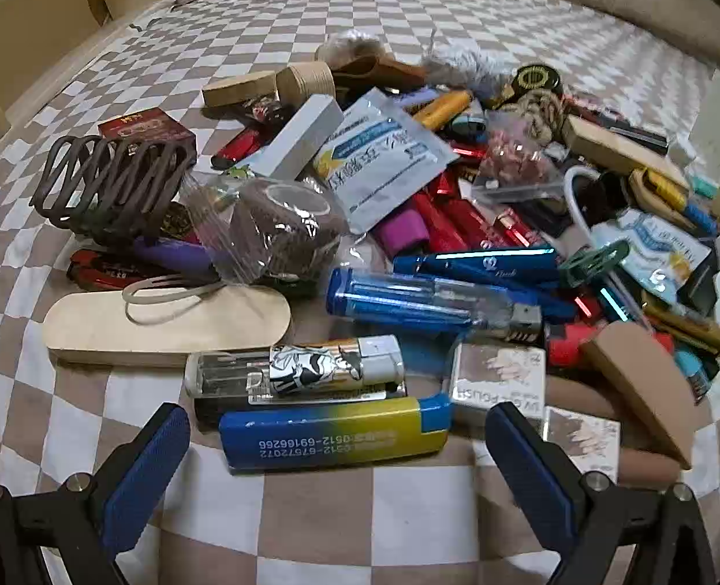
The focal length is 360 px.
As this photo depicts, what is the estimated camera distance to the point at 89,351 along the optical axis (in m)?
0.12

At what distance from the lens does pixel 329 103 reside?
18.6cm

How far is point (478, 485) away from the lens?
0.11 meters

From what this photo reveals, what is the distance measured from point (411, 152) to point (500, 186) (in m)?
0.06

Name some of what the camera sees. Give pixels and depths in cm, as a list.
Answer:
- blue-yellow lighter [334, 431]: 10.9 cm
- checkered bed [338, 544]: 9.8 cm

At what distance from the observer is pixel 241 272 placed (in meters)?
0.12

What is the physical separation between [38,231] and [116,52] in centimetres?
45.8

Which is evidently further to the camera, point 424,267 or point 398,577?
point 424,267

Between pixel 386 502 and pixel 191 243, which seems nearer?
pixel 386 502

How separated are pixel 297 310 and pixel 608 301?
155 millimetres

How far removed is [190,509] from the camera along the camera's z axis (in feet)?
0.33

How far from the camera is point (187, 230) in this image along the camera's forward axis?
0.16 metres

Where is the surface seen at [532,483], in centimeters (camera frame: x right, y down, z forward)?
(4.6, 4.9, 7.5)

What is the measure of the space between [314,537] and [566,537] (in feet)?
0.27

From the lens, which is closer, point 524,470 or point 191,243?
point 524,470

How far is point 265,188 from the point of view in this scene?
13.7cm

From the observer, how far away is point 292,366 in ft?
0.38

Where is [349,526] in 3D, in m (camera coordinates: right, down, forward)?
(-0.002, 0.080, 0.102)
